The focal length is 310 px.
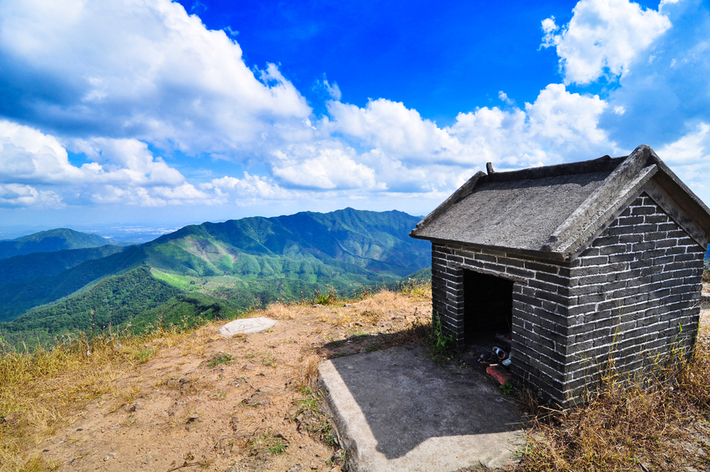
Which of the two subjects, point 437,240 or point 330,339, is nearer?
point 437,240

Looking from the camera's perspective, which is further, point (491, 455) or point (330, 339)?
point (330, 339)

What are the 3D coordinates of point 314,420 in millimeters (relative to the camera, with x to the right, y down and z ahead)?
(-534, 2420, 4078)

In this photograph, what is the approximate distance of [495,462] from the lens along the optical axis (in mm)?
3156

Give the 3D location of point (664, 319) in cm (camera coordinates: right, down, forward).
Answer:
(429, 115, 430)

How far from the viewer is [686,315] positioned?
4.46 meters

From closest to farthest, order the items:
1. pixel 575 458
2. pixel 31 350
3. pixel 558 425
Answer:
pixel 575 458
pixel 558 425
pixel 31 350

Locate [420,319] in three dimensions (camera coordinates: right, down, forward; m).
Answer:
(1.69, 2.13, 7.94)

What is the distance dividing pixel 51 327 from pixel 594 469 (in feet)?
291

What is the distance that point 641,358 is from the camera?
4.20 meters

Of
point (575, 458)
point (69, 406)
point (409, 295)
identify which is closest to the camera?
point (575, 458)

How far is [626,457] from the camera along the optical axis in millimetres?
3094

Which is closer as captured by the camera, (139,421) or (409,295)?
(139,421)

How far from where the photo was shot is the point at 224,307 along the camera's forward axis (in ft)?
180

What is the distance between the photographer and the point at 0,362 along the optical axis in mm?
5699

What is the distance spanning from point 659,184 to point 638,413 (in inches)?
111

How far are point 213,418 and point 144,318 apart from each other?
6042 centimetres

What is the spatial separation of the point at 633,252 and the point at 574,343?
4.72 ft

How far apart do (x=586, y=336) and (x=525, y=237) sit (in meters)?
1.35

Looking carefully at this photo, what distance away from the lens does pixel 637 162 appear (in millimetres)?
3787

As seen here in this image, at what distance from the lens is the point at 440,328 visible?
18.7ft

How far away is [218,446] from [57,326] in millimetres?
86113

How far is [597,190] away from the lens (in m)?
3.58
